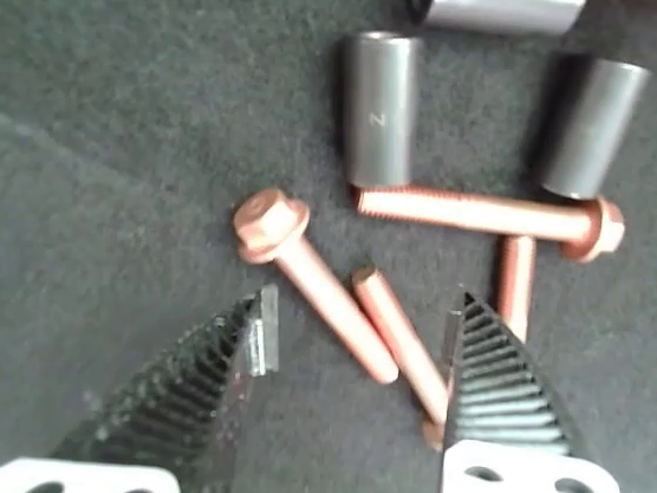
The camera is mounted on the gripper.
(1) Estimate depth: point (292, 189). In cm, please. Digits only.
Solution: 13.0
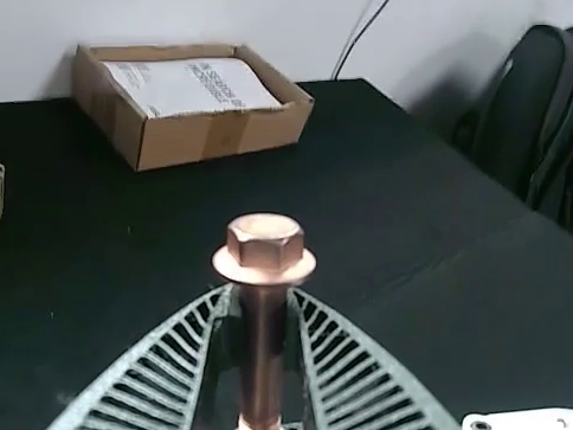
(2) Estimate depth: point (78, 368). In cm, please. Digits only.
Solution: 33.1
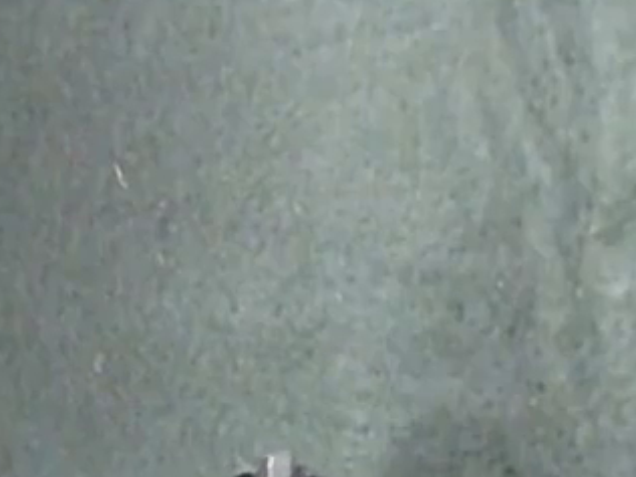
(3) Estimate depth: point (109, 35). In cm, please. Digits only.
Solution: 23.1
